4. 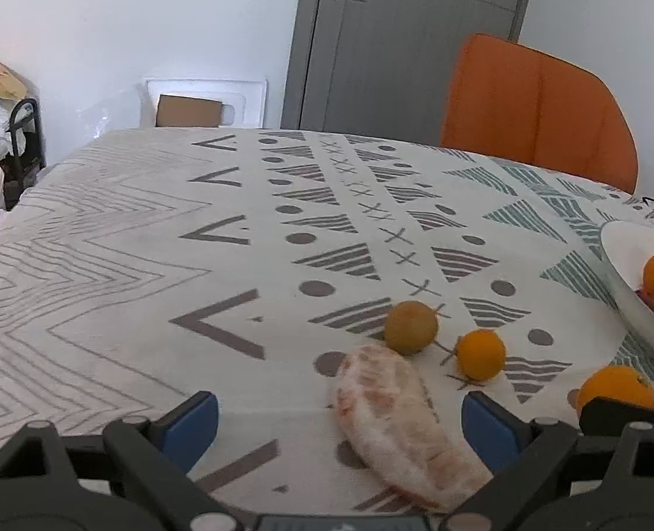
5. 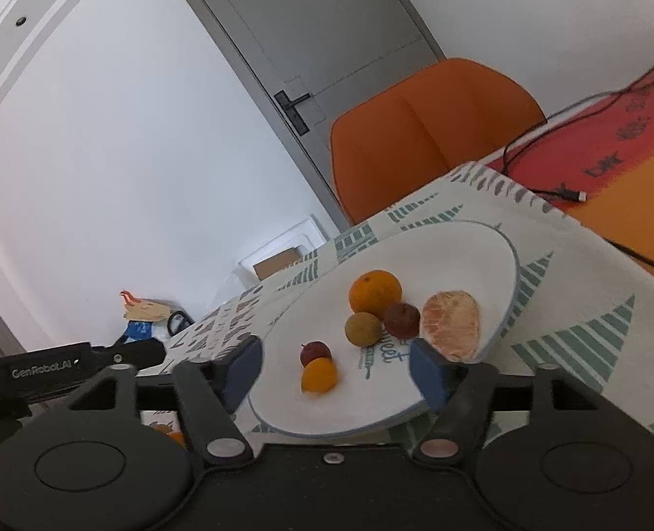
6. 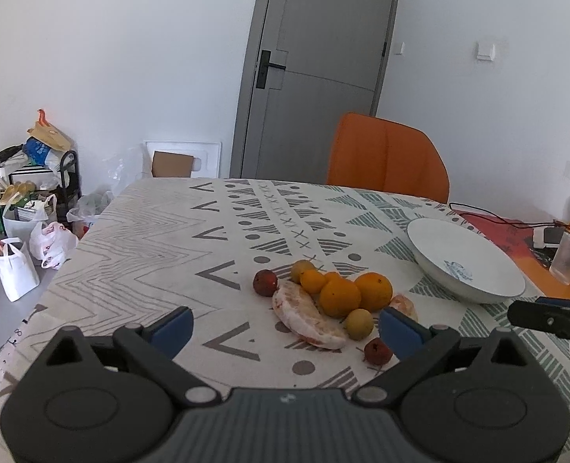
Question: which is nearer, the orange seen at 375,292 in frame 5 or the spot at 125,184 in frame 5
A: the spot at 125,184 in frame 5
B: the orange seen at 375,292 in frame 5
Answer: B

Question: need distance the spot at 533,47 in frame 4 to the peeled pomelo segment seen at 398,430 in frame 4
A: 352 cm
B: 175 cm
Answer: B

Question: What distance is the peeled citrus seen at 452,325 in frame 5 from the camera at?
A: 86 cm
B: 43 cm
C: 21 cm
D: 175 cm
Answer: C

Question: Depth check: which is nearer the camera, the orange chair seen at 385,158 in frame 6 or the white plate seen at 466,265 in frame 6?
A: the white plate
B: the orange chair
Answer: A

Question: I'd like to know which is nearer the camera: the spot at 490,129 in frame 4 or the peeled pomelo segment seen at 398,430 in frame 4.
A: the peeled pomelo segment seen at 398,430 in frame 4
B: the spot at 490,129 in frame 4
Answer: A

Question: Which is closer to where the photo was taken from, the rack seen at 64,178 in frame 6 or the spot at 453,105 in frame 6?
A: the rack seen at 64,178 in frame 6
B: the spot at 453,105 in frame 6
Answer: B

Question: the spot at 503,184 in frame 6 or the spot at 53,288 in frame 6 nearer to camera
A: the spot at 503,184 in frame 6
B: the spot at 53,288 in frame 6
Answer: B

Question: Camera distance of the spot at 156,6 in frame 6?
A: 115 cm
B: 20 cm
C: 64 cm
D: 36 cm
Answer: A

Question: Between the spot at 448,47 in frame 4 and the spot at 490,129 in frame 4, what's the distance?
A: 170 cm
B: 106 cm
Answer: B

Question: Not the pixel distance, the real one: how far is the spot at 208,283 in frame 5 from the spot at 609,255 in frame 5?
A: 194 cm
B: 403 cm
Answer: A

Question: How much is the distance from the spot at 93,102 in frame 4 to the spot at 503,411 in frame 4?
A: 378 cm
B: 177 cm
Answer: B

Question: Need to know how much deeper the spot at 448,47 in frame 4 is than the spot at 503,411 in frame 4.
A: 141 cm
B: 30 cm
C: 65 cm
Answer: A

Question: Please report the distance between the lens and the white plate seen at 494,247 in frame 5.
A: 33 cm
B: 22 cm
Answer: B

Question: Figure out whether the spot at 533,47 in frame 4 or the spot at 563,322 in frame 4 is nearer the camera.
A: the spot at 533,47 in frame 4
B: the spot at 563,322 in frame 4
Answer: B

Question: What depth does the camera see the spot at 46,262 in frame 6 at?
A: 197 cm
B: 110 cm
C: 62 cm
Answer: B

